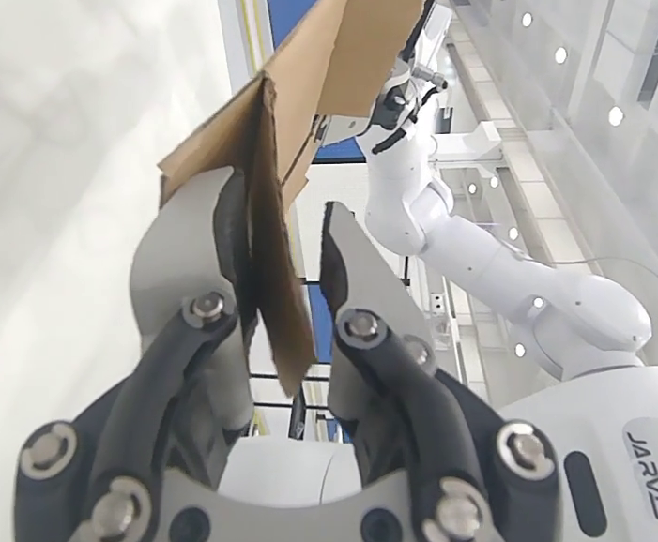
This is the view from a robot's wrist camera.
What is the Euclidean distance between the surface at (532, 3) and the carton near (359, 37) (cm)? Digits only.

709.5

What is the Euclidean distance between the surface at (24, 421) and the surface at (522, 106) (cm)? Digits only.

692.6

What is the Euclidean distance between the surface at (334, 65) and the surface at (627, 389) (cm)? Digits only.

45.9

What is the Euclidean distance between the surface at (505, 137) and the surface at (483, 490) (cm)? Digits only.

680.5

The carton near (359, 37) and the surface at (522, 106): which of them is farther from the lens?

surface at (522, 106)

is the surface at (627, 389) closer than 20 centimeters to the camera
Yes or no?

no

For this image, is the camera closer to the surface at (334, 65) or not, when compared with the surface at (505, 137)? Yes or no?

yes

